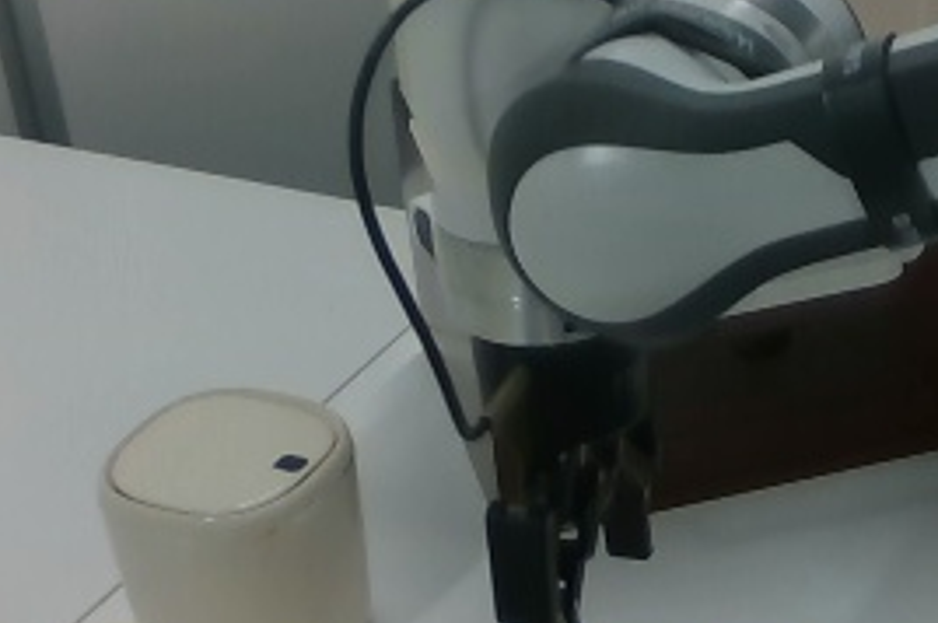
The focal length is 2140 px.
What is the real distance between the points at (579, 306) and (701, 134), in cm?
7.6
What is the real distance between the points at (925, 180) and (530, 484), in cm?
28.7
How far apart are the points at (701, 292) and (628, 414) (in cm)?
18.9
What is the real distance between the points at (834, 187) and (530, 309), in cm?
20.1
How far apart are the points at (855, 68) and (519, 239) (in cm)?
12.8
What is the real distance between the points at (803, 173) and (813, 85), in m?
0.028
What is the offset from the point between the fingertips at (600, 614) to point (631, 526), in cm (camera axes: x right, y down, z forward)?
1.5, -3.9, 2.3
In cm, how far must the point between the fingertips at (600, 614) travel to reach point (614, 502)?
5.4
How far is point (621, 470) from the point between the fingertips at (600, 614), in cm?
6.8
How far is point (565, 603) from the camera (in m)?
0.908
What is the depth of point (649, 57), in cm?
71.5
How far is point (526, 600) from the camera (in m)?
0.909
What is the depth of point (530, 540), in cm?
87.5
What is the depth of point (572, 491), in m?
0.902
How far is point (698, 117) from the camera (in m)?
0.681
